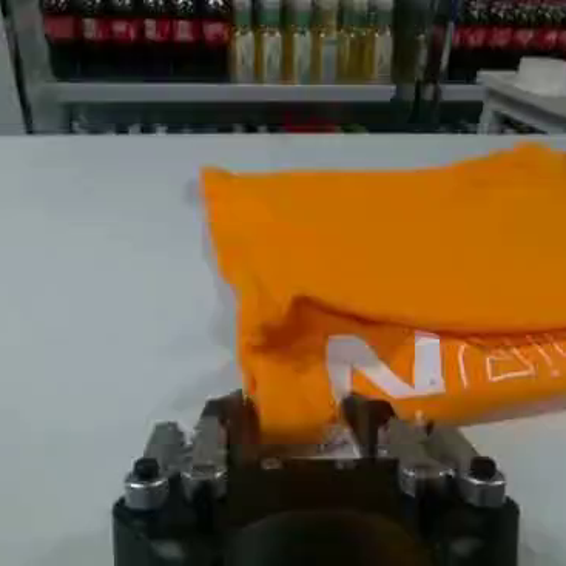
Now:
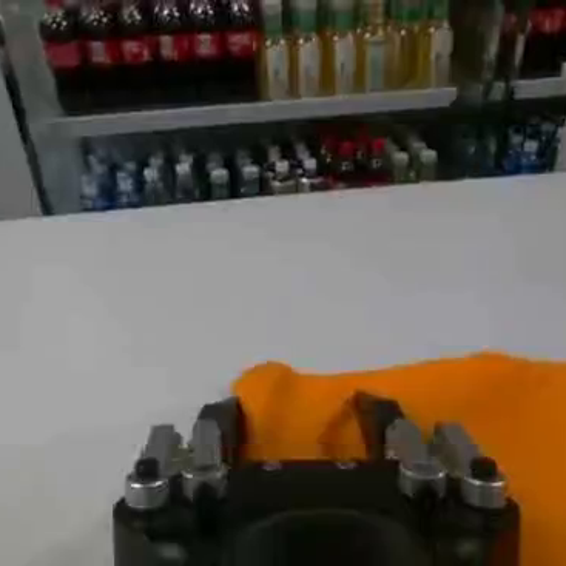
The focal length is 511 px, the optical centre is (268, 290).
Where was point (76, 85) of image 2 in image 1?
[68, 57]
